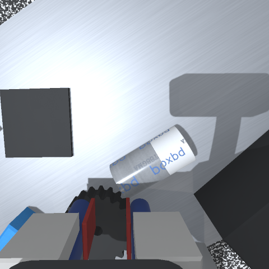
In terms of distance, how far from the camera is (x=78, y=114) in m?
0.164

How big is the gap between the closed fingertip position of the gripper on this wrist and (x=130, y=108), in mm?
71

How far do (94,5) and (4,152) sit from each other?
0.121 meters

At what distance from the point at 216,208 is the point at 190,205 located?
0.037 metres

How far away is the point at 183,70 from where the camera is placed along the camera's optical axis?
160 millimetres

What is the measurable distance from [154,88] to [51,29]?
0.265 feet

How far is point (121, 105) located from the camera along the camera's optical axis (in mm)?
163

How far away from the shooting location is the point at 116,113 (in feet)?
0.537

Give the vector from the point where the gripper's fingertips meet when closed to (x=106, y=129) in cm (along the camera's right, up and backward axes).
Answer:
(-0.5, 5.3, -1.6)

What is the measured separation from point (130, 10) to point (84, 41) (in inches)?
1.43

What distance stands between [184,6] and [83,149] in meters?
0.118

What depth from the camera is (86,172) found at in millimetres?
169

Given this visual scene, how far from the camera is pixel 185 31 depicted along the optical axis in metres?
0.157

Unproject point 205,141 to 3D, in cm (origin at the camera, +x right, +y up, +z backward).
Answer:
(5.0, -0.5, -16.6)

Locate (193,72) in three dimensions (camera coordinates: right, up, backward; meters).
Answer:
(0.040, 0.042, -0.160)

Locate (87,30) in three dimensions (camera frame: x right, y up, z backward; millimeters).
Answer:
(-32, 70, -157)

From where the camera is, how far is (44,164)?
16.9 cm

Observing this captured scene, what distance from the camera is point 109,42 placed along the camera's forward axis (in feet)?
0.517

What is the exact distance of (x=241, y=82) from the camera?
0.527ft

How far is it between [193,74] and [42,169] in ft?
0.413
